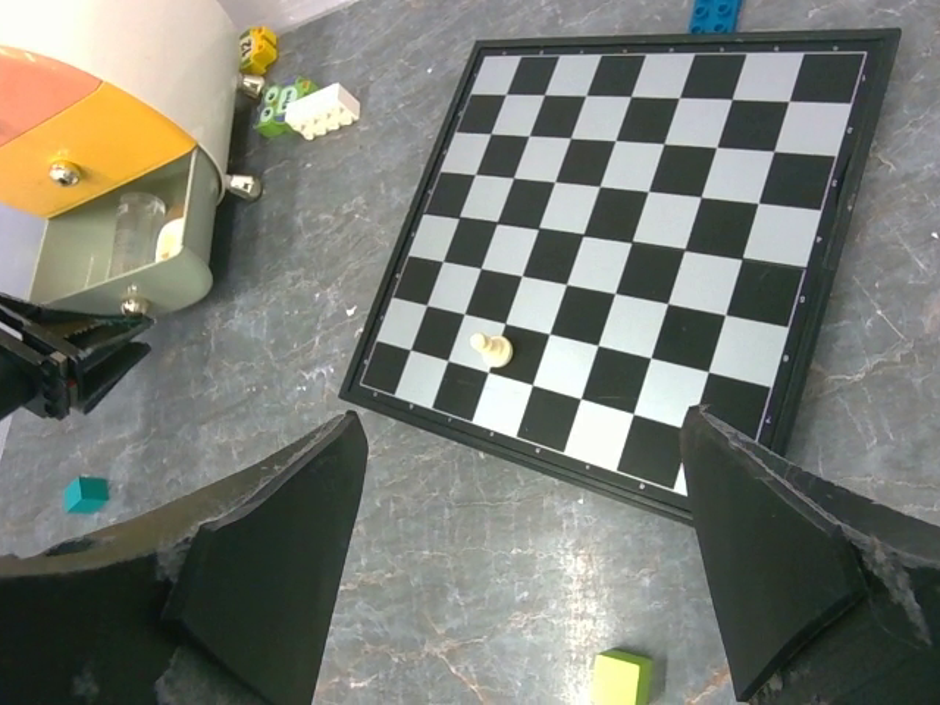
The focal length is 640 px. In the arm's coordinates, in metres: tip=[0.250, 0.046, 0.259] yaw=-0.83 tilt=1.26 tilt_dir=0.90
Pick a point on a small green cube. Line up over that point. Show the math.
Small green cube: at (620, 669)
Where the gripper would land: (719, 512)
Error right in the picture ≈ -0.055 m
Error up in the picture ≈ -0.082 m
Picture right, in the arm's axes = (cos(yaw), sin(yaw)) = (cos(-0.83), sin(-0.83)) = (0.675, -0.738)
Picture up, in the arm's axes = (-sin(yaw), cos(yaw)) = (0.738, 0.675)
Move = error right × picture right + error up × picture up = -0.055 × (0.675, -0.738) + (-0.082) × (0.738, 0.675) = (-0.098, -0.015) m
Goal = tip + move = (0.250, 0.046) + (-0.098, -0.015) = (0.152, 0.031) m
Distance to move = √((-0.098)² + (-0.015)²) = 0.099 m
Lined up before moving (within 0.02 m)? 0.099 ≥ 0.02, so no
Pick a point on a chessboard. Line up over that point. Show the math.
Chessboard: at (624, 231)
Where the gripper would land: (719, 512)
Error right in the picture ≈ -0.038 m
Error up in the picture ≈ 0.179 m
Picture right, in the arm's axes = (cos(yaw), sin(yaw)) = (cos(-0.83), sin(-0.83)) = (0.675, -0.738)
Picture up, in the arm's axes = (-sin(yaw), cos(yaw)) = (0.738, 0.675)
Move = error right × picture right + error up × picture up = -0.038 × (0.675, -0.738) + 0.179 × (0.738, 0.675) = (0.106, 0.149) m
Goal = tip + move = (0.250, 0.046) + (0.106, 0.149) = (0.356, 0.195) m
Distance to move = √(0.106² + 0.149²) = 0.183 m
Lined up before moving (within 0.02 m)? 0.183 ≥ 0.02, so no
